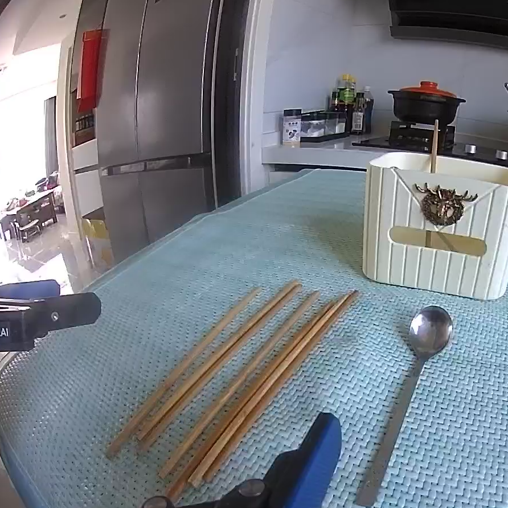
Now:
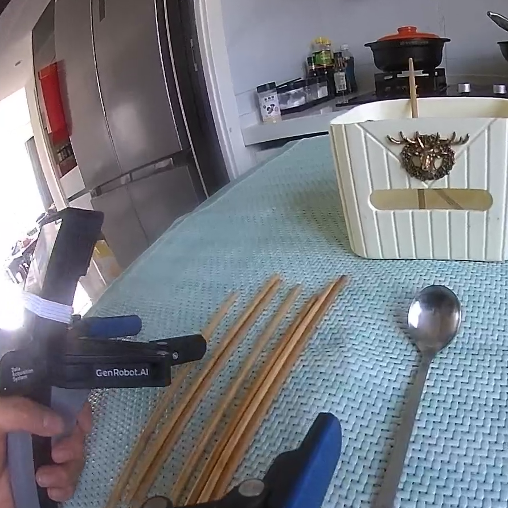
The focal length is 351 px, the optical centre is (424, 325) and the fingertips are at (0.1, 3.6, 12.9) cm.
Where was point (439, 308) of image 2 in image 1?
[435, 323]
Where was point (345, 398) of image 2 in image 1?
[355, 378]
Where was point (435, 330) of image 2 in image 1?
[431, 339]
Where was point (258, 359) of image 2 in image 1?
[279, 342]
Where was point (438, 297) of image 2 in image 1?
[435, 315]
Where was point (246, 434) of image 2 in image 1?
[268, 395]
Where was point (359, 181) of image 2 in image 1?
[383, 216]
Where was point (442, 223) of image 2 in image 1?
[443, 261]
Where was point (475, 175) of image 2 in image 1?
[477, 227]
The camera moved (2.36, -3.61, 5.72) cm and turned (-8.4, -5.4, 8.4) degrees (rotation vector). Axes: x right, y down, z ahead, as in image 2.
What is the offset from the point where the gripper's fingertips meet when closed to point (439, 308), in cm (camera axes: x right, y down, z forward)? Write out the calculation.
Match in image 1: (435, 323)
Lens distortion: small
With the camera's turn undone = (435, 323) rotated by (8.4, 5.4, -8.4) degrees = (464, 267)
Disparity in y = 267 - 308 = -41 px
Pixels from centre = 267 - 325 = -58 px
Depth = (focal length * move down - pixels from centre * move ahead) / disparity = (351 * (-3.61) - (-58) * 5.72) / (-41) = (-1267.11 - (-331.76)) / (-41) = -935.35 / (-41) = 22.8 cm
Right of the camera = (x - centre x) * depth / focal length = (439 - 424) * 22.8 / 351 = 1.0 cm
Down from the camera = (y - centre y) * depth / focal length = (308 - 325) * 22.8 / 351 = -1.1 cm
From the fingertips = (right, down, depth) - fingertips = (1.0, -1.1, 22.8) - (0.1, 3.6, 12.9) = (0.9, -4.7, 9.9) cm
Is that point where the fingertips would close? no
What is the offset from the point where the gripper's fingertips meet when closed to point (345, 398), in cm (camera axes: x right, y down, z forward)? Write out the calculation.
Match in image 1: (355, 378)
Lens distortion: small
With the camera's turn undone = (355, 378) rotated by (8.4, 5.4, -8.4) degrees = (394, 333)
Disparity in y = 333 - 398 = -65 px
Pixels from centre = 333 - 325 = 8 px
Depth = (focal length * move down - pixels from centre * move ahead) / disparity = (351 * (-3.61) - 8 * 5.72) / (-65) = (-1267.11 - 45.76) / (-65) = -1312.87 / (-65) = 20.2 cm
Right of the camera: about -4.7 cm
Down from the camera: about 4.4 cm
From the fingertips = (right, down, depth) - fingertips = (-4.7, 4.4, 20.2) - (0.1, 3.6, 12.9) = (-4.8, 0.8, 7.3) cm
Is that point where the fingertips would close? no
